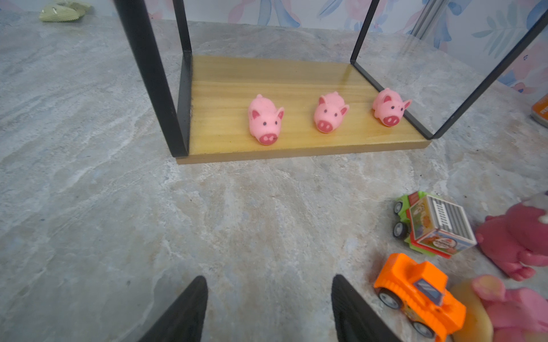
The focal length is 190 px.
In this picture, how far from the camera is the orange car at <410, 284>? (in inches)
I'd say 4.6 inches.
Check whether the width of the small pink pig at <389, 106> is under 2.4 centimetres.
no
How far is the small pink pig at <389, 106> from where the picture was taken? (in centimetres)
That's 22.7 centimetres.
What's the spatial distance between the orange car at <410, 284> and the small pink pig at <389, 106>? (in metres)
Best guess: 0.185 metres.
